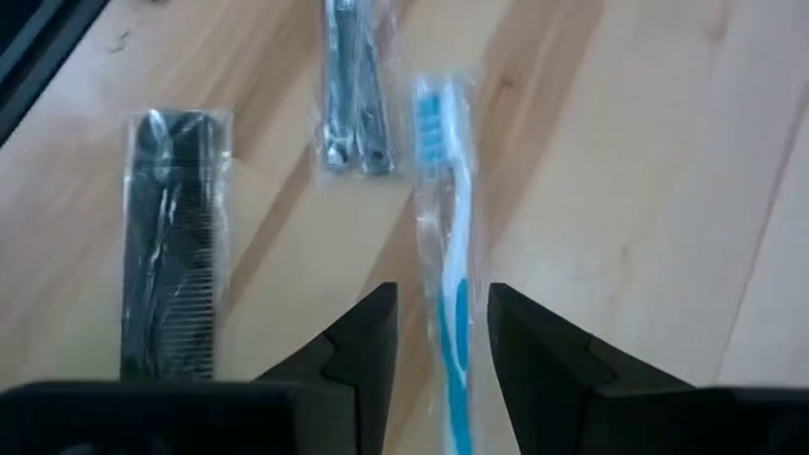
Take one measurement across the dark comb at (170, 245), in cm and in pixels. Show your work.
Real size ≈ 3.1 cm
Edges: (126, 244), (215, 247)
Apparent size = √((215 - 126)² + (247 - 244)²) = 89 px
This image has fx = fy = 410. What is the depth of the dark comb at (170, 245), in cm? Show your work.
Distance = focal length × real size / apparent size = 410 × 3.1 / 89 = 14.3 cm
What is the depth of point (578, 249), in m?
0.157
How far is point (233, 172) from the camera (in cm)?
15.3
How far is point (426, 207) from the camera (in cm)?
15.5
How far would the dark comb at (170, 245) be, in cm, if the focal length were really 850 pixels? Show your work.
Distance = focal length × real size / apparent size = 850 × 3.1 / 89 = 29.6 cm
